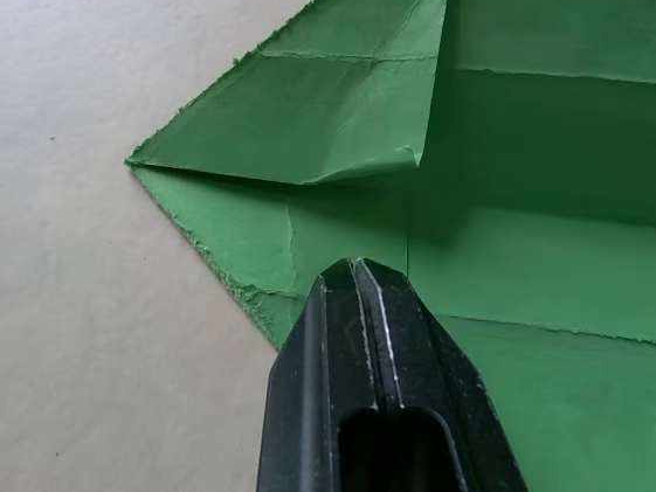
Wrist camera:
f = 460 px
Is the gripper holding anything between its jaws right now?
No, the jaws look closed with nothing between them.
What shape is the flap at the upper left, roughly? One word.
Triangular
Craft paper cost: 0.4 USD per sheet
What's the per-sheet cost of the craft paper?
The craft paper costs 0.4 USD per sheet.
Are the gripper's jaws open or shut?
Shut, tips together
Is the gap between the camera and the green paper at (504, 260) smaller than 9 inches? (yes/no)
Yes.
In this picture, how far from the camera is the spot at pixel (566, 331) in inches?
Close to 4.1 inches.
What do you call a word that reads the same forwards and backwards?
It's called a palindrome.
